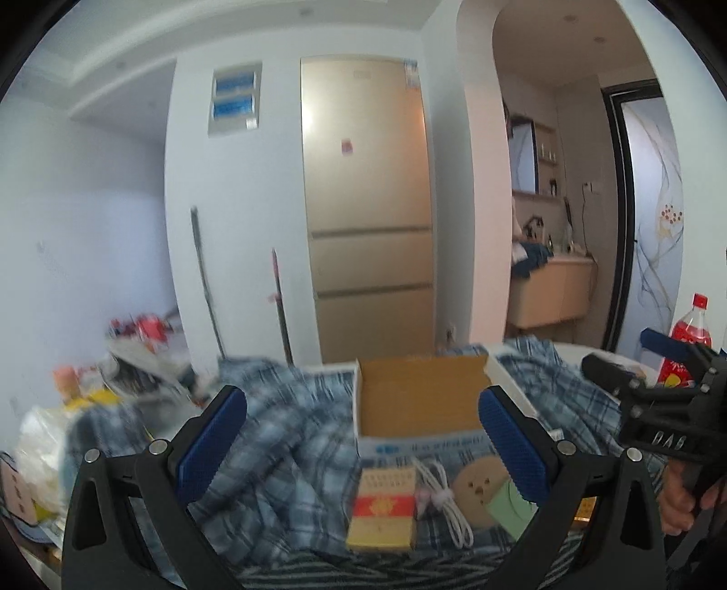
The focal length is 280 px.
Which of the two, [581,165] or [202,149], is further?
[581,165]

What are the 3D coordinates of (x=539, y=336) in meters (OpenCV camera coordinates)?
(1.489, 0.256, 2.022)

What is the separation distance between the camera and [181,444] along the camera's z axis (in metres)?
0.067

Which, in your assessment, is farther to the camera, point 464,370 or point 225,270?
point 225,270

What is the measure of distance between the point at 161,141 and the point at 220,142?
2367 mm

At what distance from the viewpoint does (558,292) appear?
1.422 m

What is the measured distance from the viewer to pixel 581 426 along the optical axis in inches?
10.93

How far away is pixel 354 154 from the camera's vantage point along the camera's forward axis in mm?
1001

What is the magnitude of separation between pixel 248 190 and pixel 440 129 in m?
1.193

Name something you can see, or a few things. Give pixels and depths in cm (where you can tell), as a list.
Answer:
- open shallow cardboard box (418, 400): 41.8 cm
- coiled white cable (443, 504)
- red-and-gold pack (384, 513): 19.5 cm
- fridge (368, 218): 108.7 cm
- blue plaid shirt (282, 436): 31.9 cm

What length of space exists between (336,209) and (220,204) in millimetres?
849

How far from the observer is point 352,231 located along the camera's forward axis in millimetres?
1093

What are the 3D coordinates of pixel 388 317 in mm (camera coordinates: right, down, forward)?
(109, 51, 1219)

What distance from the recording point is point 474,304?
1364 mm

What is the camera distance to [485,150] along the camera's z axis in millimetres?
1136

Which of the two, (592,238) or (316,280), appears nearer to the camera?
(316,280)

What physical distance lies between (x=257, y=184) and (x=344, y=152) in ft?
2.277

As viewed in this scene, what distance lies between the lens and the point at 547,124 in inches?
59.22
